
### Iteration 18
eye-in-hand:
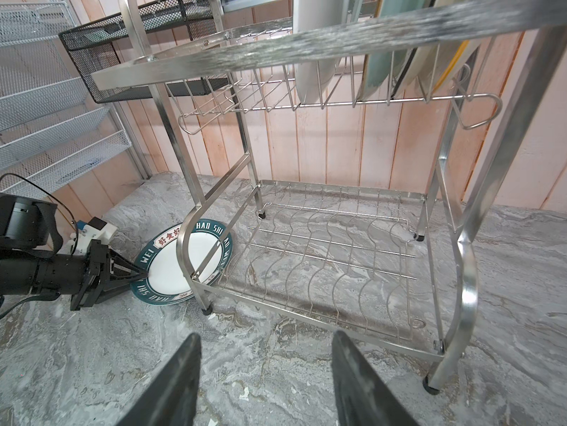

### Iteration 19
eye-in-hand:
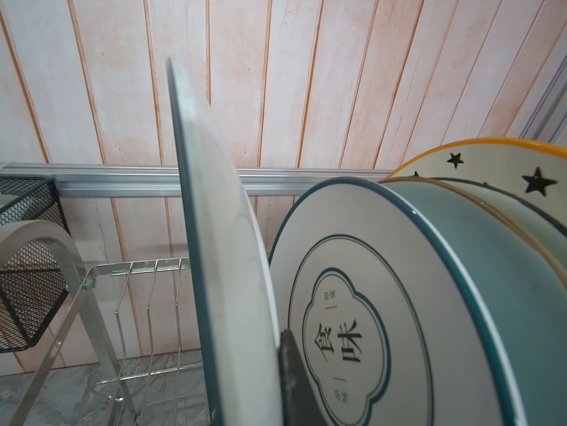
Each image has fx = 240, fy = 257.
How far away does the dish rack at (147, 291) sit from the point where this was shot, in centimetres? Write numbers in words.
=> Forty-three centimetres
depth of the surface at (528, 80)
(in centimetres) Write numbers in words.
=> Forty-two centimetres
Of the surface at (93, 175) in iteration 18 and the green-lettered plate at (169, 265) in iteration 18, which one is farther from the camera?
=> The surface at (93, 175) in iteration 18
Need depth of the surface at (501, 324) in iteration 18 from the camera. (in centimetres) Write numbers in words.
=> Thirty-three centimetres
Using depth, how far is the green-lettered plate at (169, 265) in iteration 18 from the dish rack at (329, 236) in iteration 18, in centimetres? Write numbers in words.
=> Thirty-three centimetres
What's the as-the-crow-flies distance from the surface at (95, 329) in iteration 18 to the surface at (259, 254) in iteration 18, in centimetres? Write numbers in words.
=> Thirty-one centimetres
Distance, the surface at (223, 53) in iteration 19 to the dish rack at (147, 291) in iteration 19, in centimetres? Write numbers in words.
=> Thirty-nine centimetres
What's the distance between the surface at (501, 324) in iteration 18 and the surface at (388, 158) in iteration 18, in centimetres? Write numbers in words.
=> Thirty-two centimetres
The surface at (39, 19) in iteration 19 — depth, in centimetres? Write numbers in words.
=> Twenty-three centimetres
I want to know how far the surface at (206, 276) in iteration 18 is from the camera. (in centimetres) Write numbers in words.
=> Forty-five centimetres
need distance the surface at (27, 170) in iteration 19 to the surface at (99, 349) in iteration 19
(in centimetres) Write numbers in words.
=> Twenty-two centimetres
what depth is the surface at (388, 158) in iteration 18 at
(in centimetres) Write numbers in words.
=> Fifty-three centimetres
